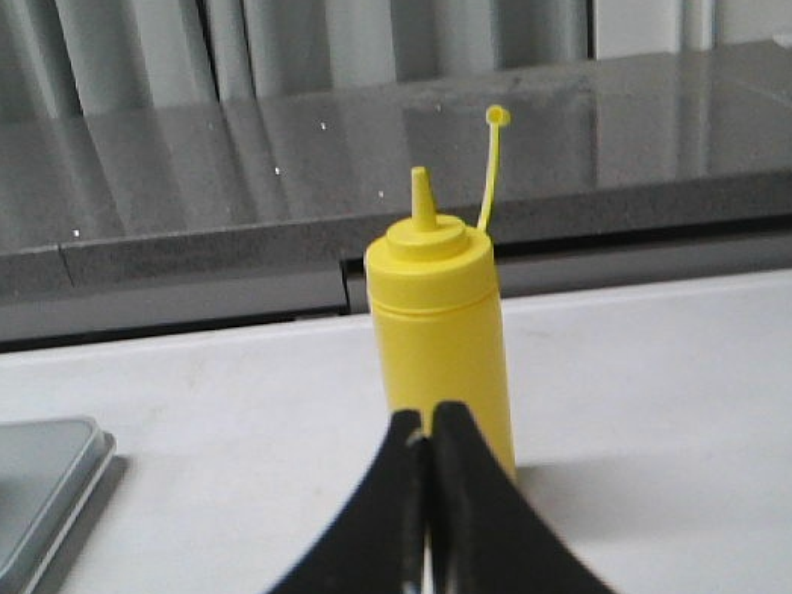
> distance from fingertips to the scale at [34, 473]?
approx. 41.2 centimetres
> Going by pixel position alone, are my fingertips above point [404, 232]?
no
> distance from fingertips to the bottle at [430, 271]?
approx. 21.0 centimetres
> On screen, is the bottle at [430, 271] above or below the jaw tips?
above
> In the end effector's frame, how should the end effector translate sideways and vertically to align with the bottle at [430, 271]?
left 0.3 centimetres, down 4.9 centimetres
